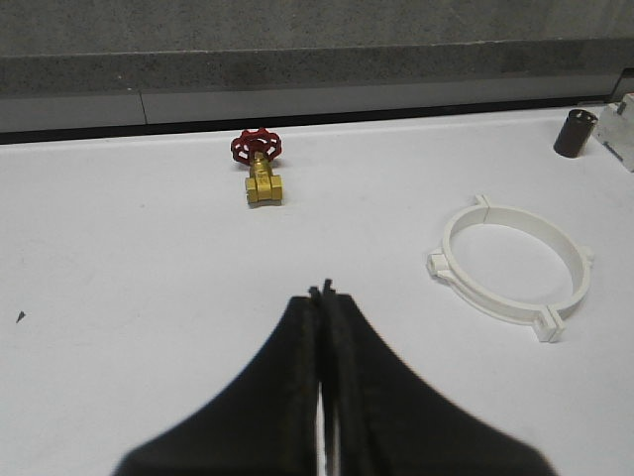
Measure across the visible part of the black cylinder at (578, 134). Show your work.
Real span ≈ 2.9 cm
Edges: (562, 127), (587, 139)
Apparent span = √((587 − 562)² + (139 − 127)²) = 28 px
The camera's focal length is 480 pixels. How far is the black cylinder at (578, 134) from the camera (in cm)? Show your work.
Distance from the camera = focal length × real span / apparent span = 480 × 2.9 / 28 = 49.7 cm
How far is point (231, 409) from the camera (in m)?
0.07
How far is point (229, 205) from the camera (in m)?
0.47
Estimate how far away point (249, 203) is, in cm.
47.4
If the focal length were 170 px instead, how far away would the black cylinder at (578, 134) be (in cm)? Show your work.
Distance from the camera = focal length × real span / apparent span = 170 × 2.9 / 28 = 17.6 cm
